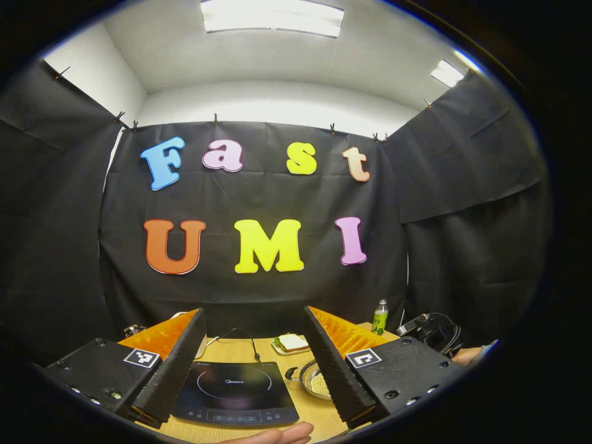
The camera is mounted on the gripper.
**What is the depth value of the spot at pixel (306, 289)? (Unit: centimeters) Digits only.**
90.2

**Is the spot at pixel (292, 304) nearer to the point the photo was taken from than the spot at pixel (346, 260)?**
Yes.

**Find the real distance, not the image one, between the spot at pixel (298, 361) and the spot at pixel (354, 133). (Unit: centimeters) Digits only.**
151.4

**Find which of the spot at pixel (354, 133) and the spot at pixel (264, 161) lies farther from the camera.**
spot at pixel (354, 133)

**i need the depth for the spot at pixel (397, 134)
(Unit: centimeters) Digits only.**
113.8

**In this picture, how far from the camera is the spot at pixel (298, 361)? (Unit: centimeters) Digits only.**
51.7

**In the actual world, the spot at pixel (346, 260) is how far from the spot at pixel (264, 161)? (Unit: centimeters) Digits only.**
74.3

